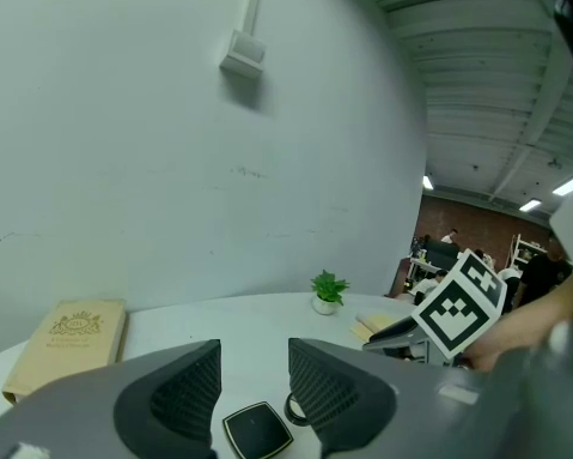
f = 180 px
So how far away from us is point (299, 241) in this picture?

About 0.576 meters

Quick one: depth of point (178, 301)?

About 0.349 meters

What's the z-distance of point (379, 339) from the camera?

About 0.242 meters

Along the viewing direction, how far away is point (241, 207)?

About 0.418 meters

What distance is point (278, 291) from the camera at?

About 0.556 meters

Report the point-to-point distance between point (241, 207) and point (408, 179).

About 1.328 meters

